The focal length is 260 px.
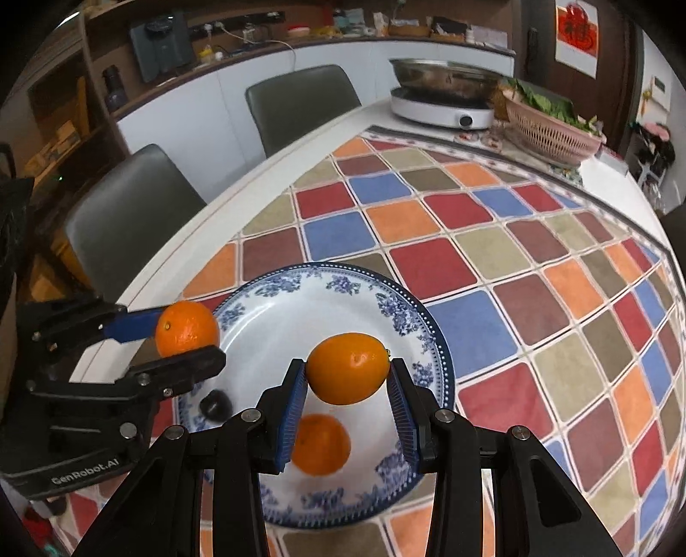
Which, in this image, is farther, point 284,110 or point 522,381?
point 284,110

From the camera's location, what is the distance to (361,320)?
21.0 cm

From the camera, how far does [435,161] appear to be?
1.185 ft

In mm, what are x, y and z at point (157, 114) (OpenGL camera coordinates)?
(-569, 545, -495)

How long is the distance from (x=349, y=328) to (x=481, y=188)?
0.894 feet

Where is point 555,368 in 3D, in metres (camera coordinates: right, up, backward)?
(0.175, -0.061, -0.165)

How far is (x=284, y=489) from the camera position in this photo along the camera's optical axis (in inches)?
5.41

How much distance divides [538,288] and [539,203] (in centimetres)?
17.0

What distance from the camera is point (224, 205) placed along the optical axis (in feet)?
1.159

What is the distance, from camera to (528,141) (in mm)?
360

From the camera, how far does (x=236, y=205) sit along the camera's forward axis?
1.133 ft

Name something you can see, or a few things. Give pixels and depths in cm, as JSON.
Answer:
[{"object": "oval orange", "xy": [348, 368], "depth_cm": 10.6}]

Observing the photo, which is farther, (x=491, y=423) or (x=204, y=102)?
(x=204, y=102)

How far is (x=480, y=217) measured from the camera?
0.275 m

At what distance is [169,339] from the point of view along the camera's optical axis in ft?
0.370

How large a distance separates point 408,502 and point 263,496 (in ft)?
0.317

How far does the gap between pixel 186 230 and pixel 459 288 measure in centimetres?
36.7

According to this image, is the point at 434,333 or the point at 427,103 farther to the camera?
the point at 427,103
